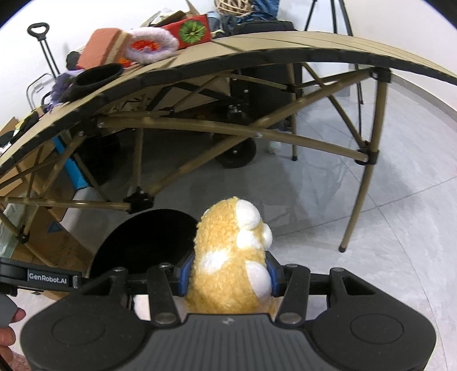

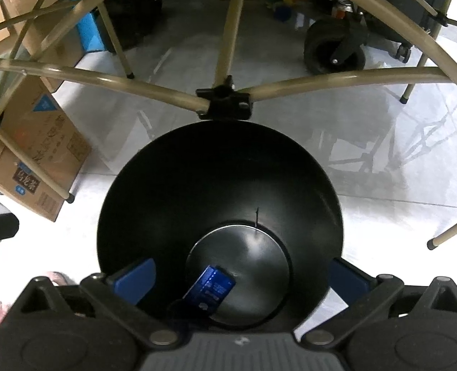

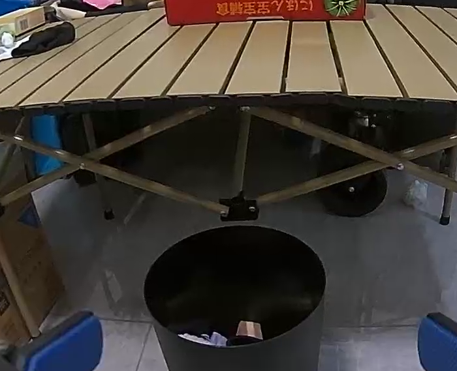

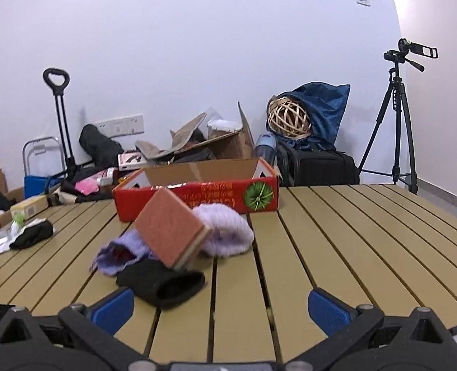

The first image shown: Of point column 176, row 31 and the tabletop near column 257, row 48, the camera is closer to the tabletop near column 257, row 48.
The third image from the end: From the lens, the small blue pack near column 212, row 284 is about 416 mm away.
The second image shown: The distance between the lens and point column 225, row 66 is 239 mm.
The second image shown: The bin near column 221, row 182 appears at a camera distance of 361 mm.
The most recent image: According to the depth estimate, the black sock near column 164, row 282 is 270 mm from the camera.
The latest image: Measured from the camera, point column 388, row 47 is 1145 mm away.
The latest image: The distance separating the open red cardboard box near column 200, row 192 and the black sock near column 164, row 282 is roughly 260 mm.
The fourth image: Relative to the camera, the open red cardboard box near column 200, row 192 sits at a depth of 513 mm.
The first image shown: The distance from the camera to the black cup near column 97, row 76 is 190 mm.
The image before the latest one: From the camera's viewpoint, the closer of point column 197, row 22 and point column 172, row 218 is point column 197, row 22.
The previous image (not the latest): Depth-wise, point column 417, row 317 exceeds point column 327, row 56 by 264 mm.
